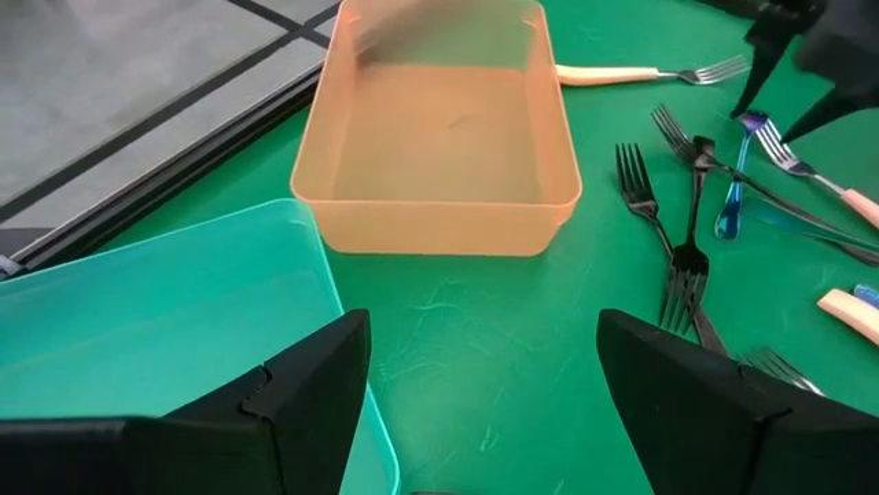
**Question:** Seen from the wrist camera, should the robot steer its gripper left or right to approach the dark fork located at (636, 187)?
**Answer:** right

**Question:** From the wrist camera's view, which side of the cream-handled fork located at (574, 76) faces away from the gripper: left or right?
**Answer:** right

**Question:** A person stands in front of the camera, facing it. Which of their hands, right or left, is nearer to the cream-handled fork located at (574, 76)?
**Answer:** left

